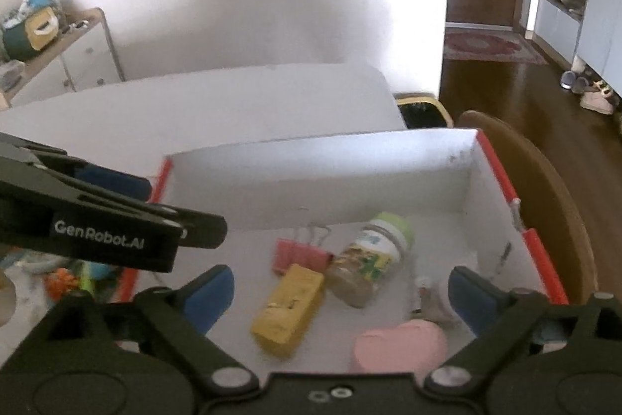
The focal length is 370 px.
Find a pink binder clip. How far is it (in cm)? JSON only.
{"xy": [298, 255], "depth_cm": 33.0}
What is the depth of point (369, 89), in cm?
57.8
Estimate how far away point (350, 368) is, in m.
0.27
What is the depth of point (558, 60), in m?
2.24
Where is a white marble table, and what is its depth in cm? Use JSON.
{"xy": [231, 103], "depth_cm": 56.7}
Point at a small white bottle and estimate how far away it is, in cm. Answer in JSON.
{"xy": [422, 284], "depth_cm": 30.6}
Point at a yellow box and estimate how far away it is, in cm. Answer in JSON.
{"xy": [288, 310], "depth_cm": 27.7}
